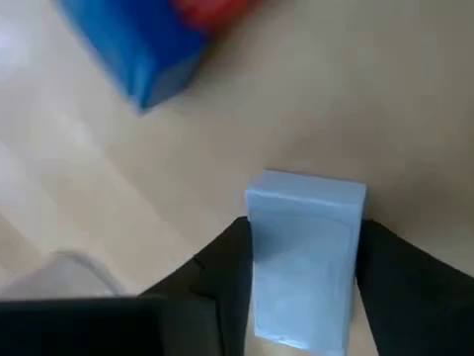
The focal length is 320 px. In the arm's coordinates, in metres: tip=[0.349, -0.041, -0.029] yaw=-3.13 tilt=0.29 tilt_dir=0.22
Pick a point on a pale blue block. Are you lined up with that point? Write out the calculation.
Pale blue block: pixel (305, 251)
Where the gripper would land: (308, 229)
Offset right in the picture ~ 0.003 m
Offset up in the picture ~ 0.004 m
Picture right, in the arm's axes = (cos(yaw), sin(yaw)) = (cos(-3.13), sin(-3.13)) = (-1.000, -0.012)
Picture up, in the arm's axes = (-sin(yaw), cos(yaw)) = (0.012, -1.000)
Move = offset right * picture right + offset up * picture up = 0.003 * (-1.000, -0.012) + 0.004 * (0.012, -1.000) = (-0.003, -0.004) m
New position = tip + move = (0.349, -0.041) + (-0.003, -0.004) = (0.346, -0.045) m
Distance to move = sqrt((-0.003)**2 + (-0.004)**2) = 0.005 m
Lined up (within 0.02 m)? 0.005 < 0.02, so yes
